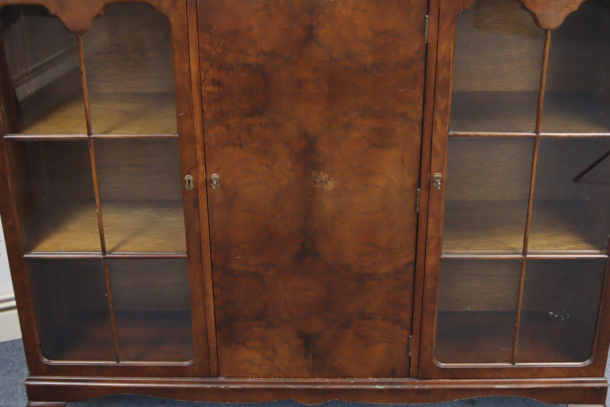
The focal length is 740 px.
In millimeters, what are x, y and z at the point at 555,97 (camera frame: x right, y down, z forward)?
(497, -211, 1460)

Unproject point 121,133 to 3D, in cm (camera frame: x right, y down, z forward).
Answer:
(-36, -14, 144)

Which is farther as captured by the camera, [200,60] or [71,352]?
[71,352]

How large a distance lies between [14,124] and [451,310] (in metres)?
0.99

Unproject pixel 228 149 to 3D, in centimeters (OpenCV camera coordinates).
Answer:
(-15, -11, 143)

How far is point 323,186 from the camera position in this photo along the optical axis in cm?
146

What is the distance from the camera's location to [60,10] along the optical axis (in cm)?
132

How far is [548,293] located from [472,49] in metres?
0.58

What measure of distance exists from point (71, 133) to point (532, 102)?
2.97 ft

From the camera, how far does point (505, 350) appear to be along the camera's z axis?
1645 millimetres

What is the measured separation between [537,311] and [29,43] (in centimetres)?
120

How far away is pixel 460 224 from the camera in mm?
1550

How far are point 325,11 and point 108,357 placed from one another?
898 mm

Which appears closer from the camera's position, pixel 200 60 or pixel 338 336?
pixel 200 60

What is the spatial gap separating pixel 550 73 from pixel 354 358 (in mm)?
721

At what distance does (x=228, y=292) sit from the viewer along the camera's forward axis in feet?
5.13

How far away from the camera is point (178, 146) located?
1436 mm

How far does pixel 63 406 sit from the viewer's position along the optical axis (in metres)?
1.68

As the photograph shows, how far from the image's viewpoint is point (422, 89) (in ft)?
4.54

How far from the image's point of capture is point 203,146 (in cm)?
143
